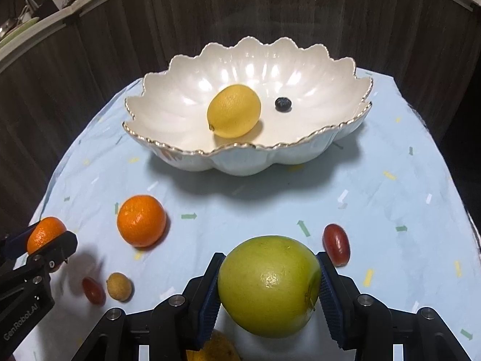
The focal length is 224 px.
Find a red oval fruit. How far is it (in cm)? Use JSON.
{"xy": [336, 243], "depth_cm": 15.7}
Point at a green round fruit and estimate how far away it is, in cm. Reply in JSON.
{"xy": [268, 286], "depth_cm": 7.9}
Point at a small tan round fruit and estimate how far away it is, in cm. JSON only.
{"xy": [120, 286], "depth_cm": 13.3}
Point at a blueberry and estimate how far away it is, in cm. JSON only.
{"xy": [283, 104], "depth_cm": 25.7}
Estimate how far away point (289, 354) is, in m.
0.123
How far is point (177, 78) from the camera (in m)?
0.269
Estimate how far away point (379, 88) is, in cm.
30.4
